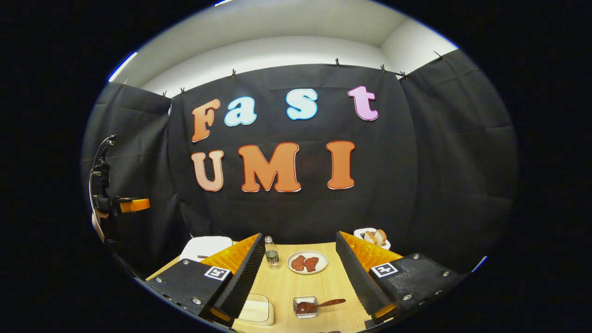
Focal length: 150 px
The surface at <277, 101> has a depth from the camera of 0.801 metres.
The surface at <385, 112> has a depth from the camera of 0.768 metres.
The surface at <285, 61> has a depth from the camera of 0.798 metres.
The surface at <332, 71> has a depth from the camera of 0.764 metres.
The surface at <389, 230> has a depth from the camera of 0.822 metres.
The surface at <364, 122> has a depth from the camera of 0.788 metres.
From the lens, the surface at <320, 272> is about 0.506 metres away.
